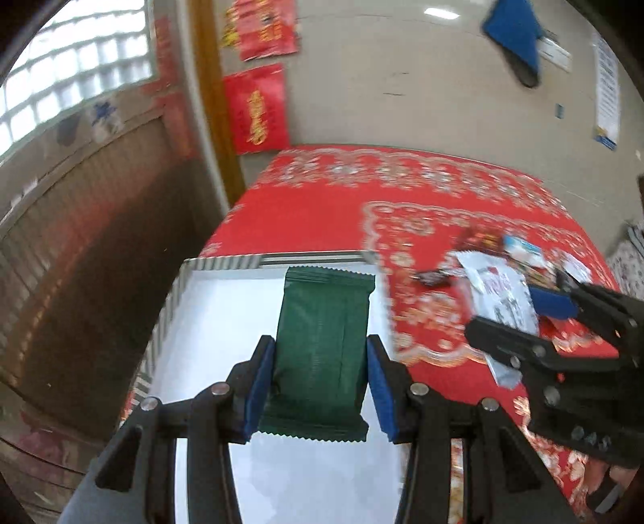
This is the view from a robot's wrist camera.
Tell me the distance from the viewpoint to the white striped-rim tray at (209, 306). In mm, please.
259 mm
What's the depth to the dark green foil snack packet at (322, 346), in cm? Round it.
11 cm
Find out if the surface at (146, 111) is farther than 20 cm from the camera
Yes
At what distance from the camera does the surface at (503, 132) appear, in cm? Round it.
47 cm
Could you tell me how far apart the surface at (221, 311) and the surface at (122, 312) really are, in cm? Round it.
31 cm
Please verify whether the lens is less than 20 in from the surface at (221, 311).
Yes
